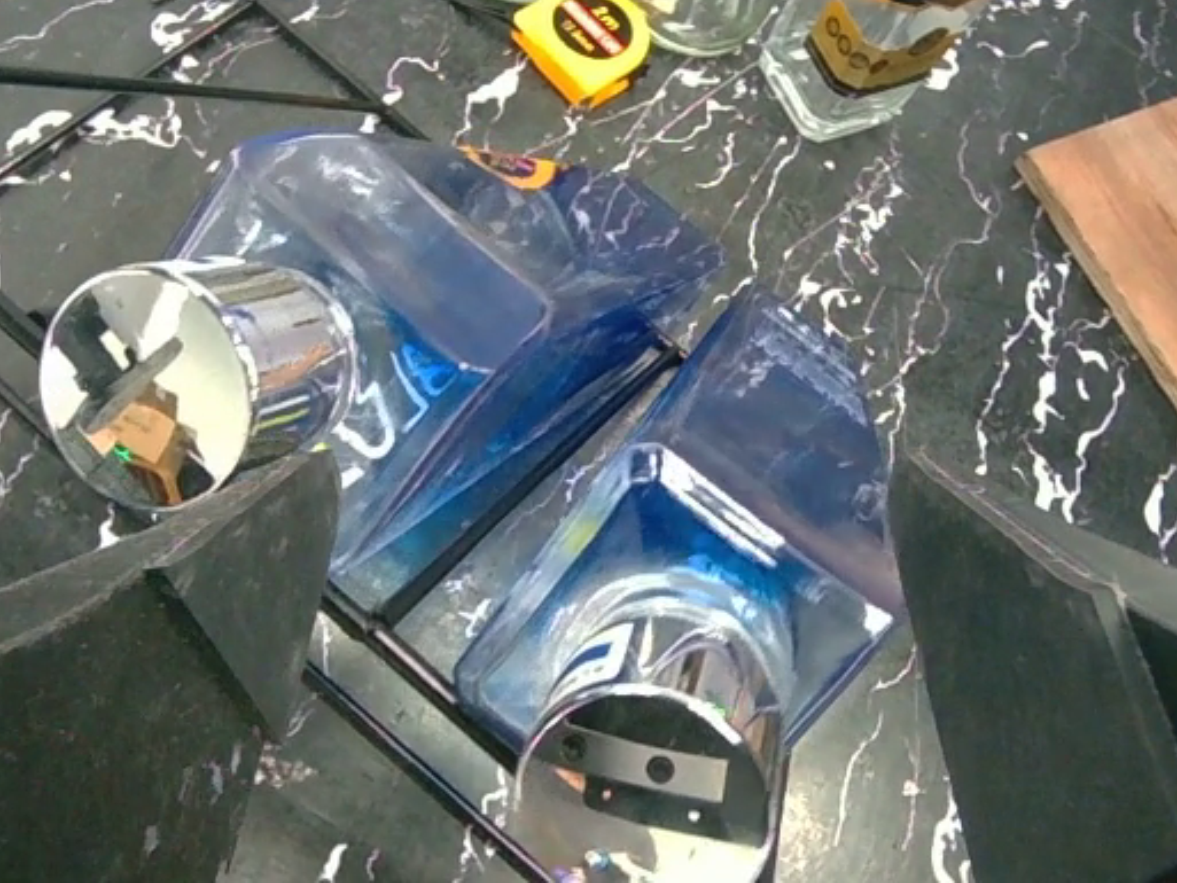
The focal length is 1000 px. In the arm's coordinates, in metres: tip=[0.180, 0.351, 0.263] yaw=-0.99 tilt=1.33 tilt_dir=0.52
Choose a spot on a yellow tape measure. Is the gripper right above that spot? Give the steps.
Yellow tape measure: at (579, 28)
Spot straight below the gripper: (472, 679)
Gap right in the image ≈ 0.033 m
Gap up in the image ≈ 0.294 m
Image right, in the arm's axes = (cos(yaw), sin(yaw)) = (cos(-0.99), sin(-0.99)) = (0.549, -0.836)
Image up, in the arm's axes = (-sin(yaw), cos(yaw)) = (0.836, 0.549)
Move = gap right × image right + gap up × image up = 0.033 × (0.549, -0.836) + 0.294 × (0.836, 0.549) = (0.264, 0.134) m
New position = tip + move = (0.180, 0.351) + (0.264, 0.134) = (0.444, 0.485) m
Distance to move = √(0.264² + 0.134²) = 0.296 m
Lined up (within 0.02 m)? 0.296 ≥ 0.02, so no
